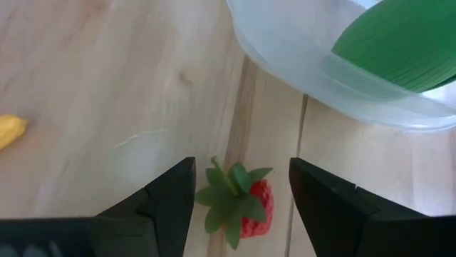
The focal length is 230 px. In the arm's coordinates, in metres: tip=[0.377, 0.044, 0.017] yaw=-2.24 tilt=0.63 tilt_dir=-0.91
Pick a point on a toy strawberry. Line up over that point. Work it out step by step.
Toy strawberry: pixel (236, 195)
Going straight down, the gripper lands at: (246, 168)
Gap right in the picture ≈ -0.006 m
Gap up in the picture ≈ -0.012 m
Picture right, in the arm's axes = (cos(yaw), sin(yaw)) = (cos(-2.24), sin(-2.24)) = (-0.620, -0.784)
Picture up, in the arm's axes = (-sin(yaw), cos(yaw)) = (0.784, -0.620)
Move = gap right · picture right + gap up · picture up = -0.006 · (-0.620, -0.784) + (-0.012) · (0.784, -0.620) = (-0.006, 0.012) m
Goal = tip + move = (0.377, 0.044) + (-0.006, 0.012) = (0.371, 0.056) m
Distance to move = √((-0.006)² + 0.012²) = 0.013 m
Lined up before moving (within 0.02 m)? 0.013 < 0.02, so yes
